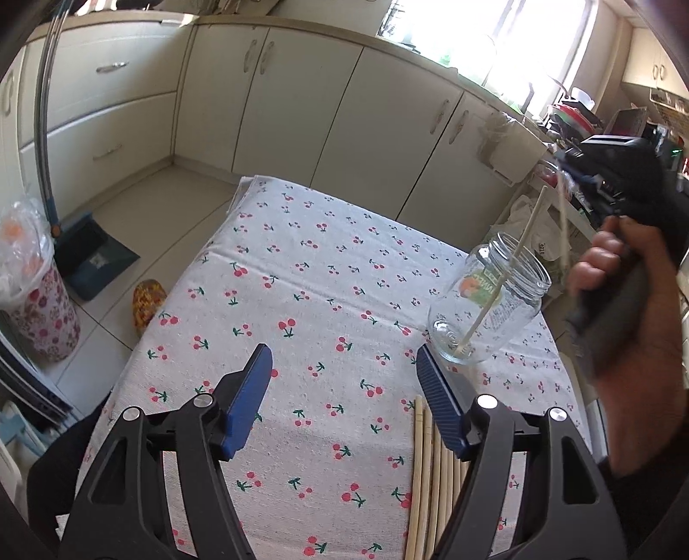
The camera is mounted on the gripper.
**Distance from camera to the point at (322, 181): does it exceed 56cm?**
Yep.

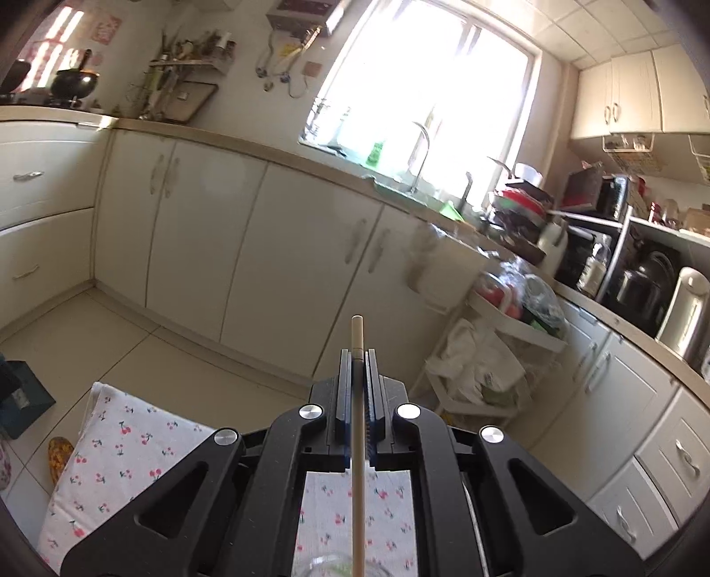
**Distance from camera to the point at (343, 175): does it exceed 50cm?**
Yep.

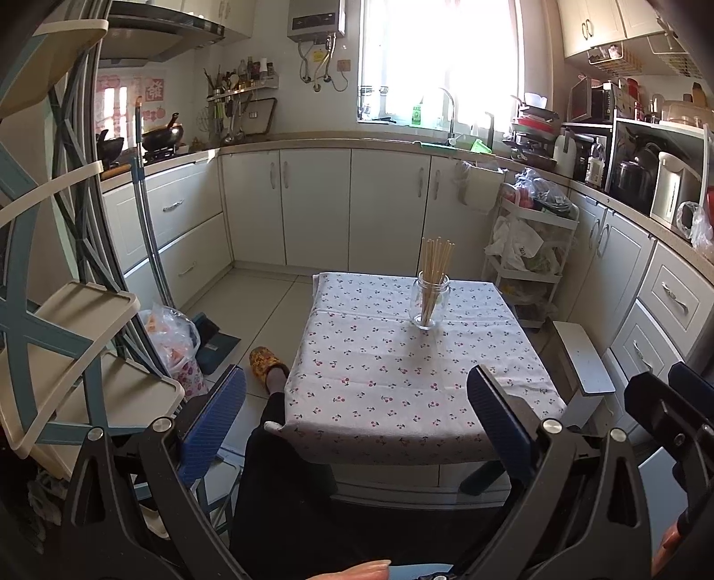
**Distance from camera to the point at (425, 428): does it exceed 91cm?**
Nope.

